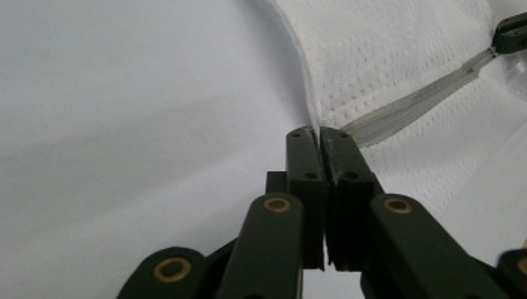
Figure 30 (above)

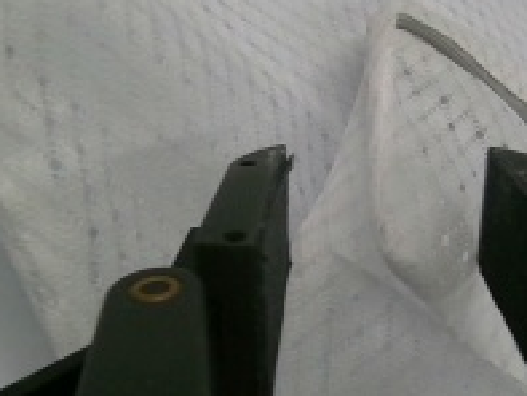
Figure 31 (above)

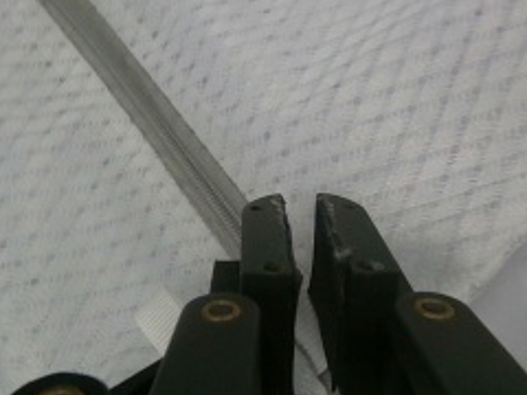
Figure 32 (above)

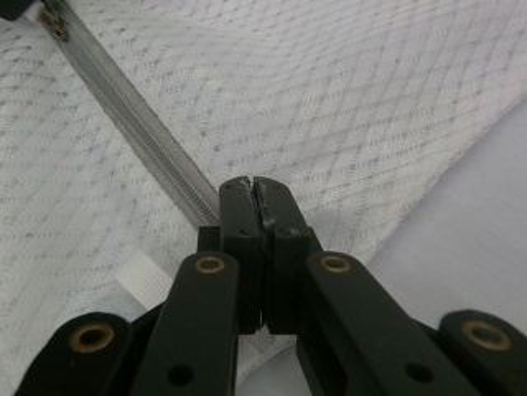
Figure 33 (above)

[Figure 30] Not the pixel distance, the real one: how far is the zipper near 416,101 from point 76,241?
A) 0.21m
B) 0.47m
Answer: A)
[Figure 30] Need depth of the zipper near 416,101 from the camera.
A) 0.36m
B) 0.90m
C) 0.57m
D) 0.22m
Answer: D)
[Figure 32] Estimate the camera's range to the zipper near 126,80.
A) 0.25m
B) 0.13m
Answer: B)
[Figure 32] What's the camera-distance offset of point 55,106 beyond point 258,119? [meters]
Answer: 0.02m
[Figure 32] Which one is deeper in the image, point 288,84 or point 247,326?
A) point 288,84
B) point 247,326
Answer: A)
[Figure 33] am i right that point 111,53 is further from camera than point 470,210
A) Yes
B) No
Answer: A)
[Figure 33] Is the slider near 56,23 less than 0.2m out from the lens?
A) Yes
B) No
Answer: A)
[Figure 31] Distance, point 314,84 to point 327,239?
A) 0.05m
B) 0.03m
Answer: A)
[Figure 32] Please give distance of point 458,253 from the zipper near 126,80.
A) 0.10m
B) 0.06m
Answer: A)
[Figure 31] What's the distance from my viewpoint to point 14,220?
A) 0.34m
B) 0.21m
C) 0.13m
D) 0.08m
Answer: C)
